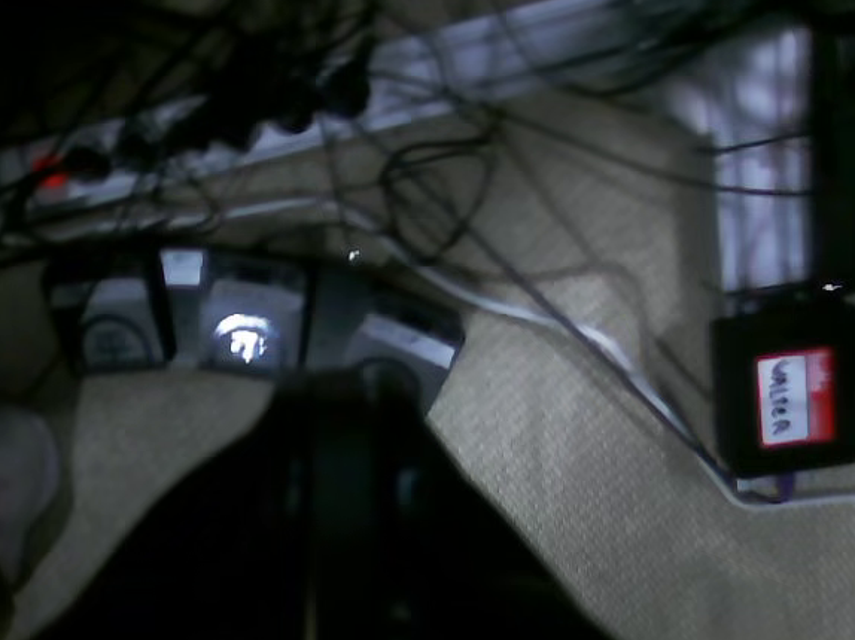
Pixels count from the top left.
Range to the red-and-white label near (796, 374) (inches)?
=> 24 inches.
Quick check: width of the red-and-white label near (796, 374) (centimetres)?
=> 5 centimetres.
